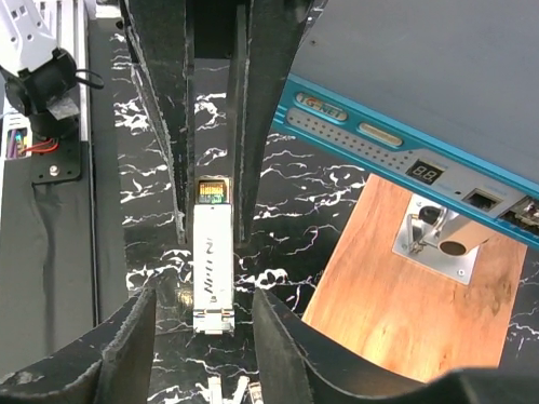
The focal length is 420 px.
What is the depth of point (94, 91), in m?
0.685
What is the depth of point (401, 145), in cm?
23.4
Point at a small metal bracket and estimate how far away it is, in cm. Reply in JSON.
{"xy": [455, 267], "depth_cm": 53.3}
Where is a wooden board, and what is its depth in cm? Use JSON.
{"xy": [414, 321], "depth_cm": 50.4}
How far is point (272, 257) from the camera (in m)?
0.553
